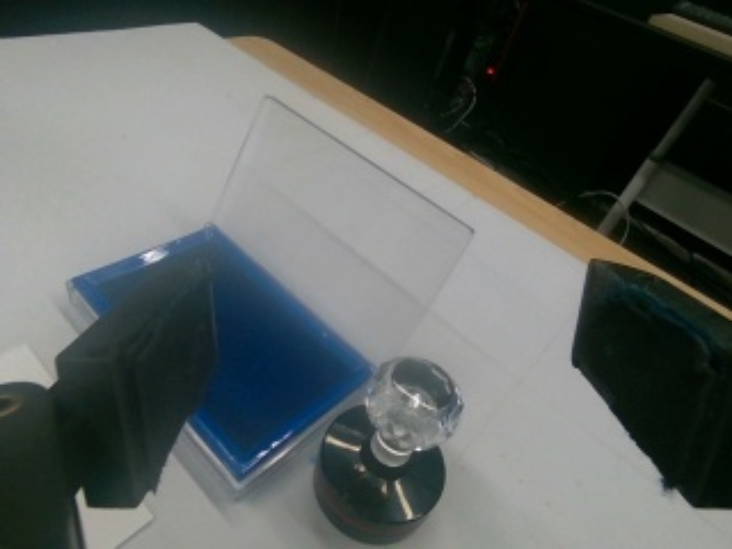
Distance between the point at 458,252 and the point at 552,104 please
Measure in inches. Approximately 70.1 inches
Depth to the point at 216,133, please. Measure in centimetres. Approximately 40.2 centimetres
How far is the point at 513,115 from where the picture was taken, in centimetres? Approximately 194.8 centimetres
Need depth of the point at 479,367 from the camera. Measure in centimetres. Approximately 28.4 centimetres
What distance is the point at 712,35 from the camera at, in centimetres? Approximately 104.0 centimetres
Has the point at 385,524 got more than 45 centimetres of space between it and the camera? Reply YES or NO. NO
